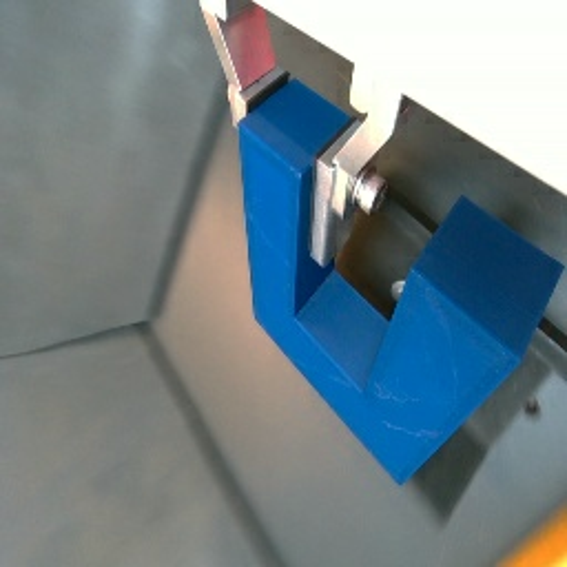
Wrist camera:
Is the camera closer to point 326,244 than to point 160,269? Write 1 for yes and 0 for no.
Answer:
1
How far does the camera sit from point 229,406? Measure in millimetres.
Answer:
299mm
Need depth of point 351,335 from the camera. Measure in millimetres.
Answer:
159mm
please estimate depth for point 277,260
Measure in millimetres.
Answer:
145mm
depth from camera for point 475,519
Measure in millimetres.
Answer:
188mm
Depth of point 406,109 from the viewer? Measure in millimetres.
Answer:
95mm
